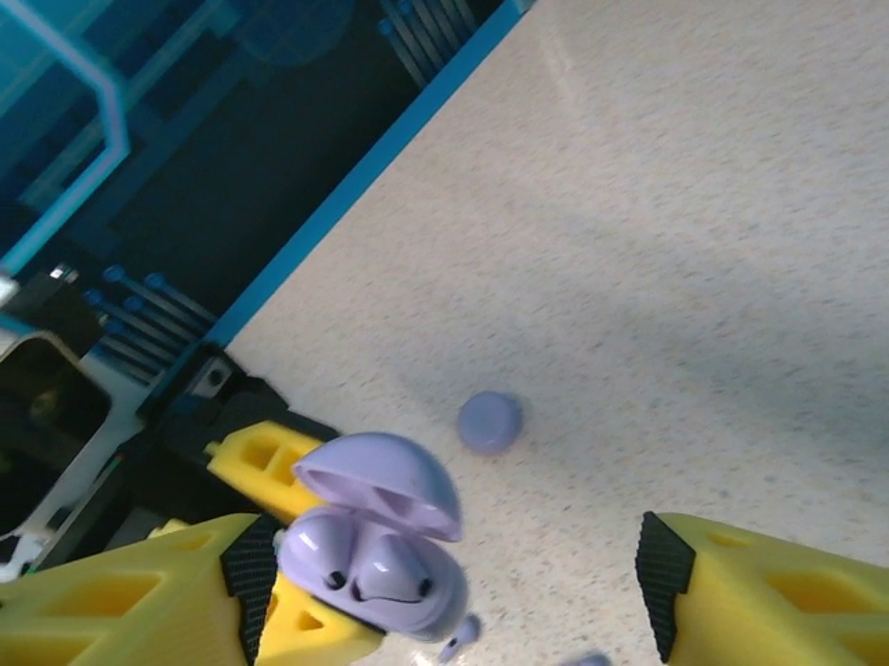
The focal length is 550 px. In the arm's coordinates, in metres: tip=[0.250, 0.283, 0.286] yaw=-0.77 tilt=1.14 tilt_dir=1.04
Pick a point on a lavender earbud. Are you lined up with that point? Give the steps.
Lavender earbud: pixel (393, 575)
Going straight down, the gripper lands at: (690, 663)
Gap right in the image ≈ -0.027 m
Gap up in the image ≈ 0.002 m
Image right, in the arm's axes = (cos(yaw), sin(yaw)) = (cos(-0.77), sin(-0.77)) = (0.718, -0.696)
Image up, in the arm's axes = (-sin(yaw), cos(yaw)) = (0.696, 0.718)
Move = gap right × image right + gap up × image up = -0.027 × (0.718, -0.696) + 0.002 × (0.696, 0.718) = (-0.018, 0.020) m
Target = tip + move = (0.250, 0.283) + (-0.018, 0.020) = (0.232, 0.303) m
Length of the move = √((-0.018)² + 0.020²) = 0.027 m
Lined up (within 0.02 m)? 0.027 ≥ 0.02, so no
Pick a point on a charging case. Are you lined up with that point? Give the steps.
Charging case: pixel (378, 479)
Going straight down, the gripper lands at: (690, 663)
Gap right in the image ≈ -0.027 m
Gap up in the image ≈ 0.021 m
Image right, in the arm's axes = (cos(yaw), sin(yaw)) = (cos(-0.77), sin(-0.77)) = (0.718, -0.696)
Image up, in the arm's axes = (-sin(yaw), cos(yaw)) = (0.696, 0.718)
Move = gap right × image right + gap up × image up = -0.027 × (0.718, -0.696) + 0.021 × (0.696, 0.718) = (-0.005, 0.034) m
Target = tip + move = (0.250, 0.283) + (-0.005, 0.034) = (0.245, 0.317) m
Length of the move = √((-0.005)² + 0.034²) = 0.034 m
Lined up (within 0.02 m)? 0.034 ≥ 0.02, so no
